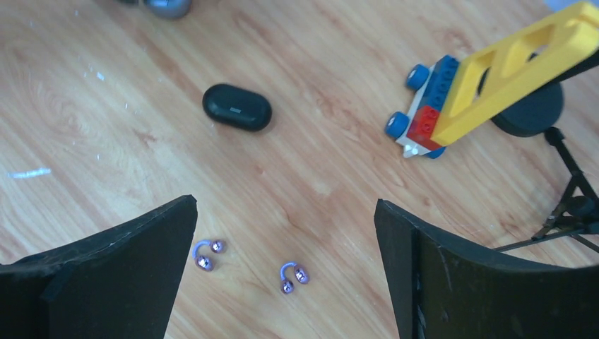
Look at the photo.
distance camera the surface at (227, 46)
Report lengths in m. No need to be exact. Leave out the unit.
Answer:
0.32
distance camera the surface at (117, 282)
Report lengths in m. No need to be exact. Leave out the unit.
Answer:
0.08
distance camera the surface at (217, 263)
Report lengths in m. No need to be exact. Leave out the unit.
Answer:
0.28
